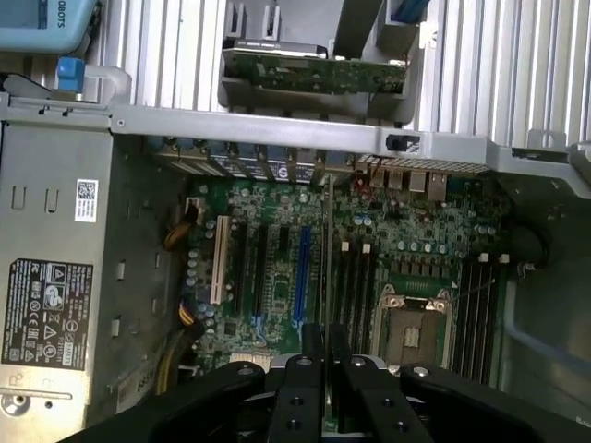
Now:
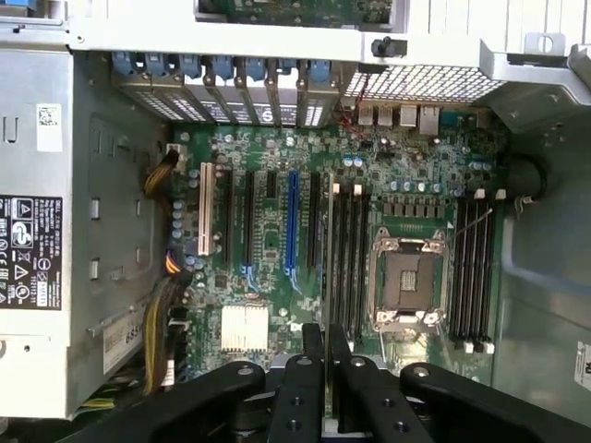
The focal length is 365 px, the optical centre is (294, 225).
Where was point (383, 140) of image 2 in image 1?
[392, 202]
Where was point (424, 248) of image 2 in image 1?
[428, 306]
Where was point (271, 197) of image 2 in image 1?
[282, 249]
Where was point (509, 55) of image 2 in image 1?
[513, 149]
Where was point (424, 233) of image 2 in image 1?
[428, 292]
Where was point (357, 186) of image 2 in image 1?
[366, 246]
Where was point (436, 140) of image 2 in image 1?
[443, 204]
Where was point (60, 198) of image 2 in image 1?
[91, 266]
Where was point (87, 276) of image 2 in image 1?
[109, 335]
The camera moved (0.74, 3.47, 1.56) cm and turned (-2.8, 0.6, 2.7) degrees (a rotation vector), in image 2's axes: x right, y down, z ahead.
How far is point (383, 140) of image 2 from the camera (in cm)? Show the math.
Match in image 1: (392, 202)
Lens distortion: small
Corrected for the turn = (392, 202) rotated by (2.8, -0.6, -2.7) degrees = (387, 180)
Parallax in y = 180 - 140 = 40 px
Pixels from centre = 180 - 225 = -45 px
Depth = (focal length · move down - pixels from centre · move ahead) / parallax = (365 · 3.47 - (-45) · 1.56) / 40 = (1266.55 - (-70.2)) / 40 = 1336.75 / 40 = 33.4 cm
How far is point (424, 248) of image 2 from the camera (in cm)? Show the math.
Match in image 1: (428, 306)
Lens distortion: small
Corrected for the turn = (428, 306) rotated by (2.8, -0.6, -2.7) degrees = (426, 281)
Parallax in y = 281 - 248 = 33 px
Pixels from centre = 281 - 225 = 56 px
Depth = (focal length · move down - pixels from centre · move ahead) / parallax = (365 · 3.47 - 56 · 1.56) / 33 = (1266.55 - 87.36) / 33 = 1179.19 / 33 = 35.7 cm
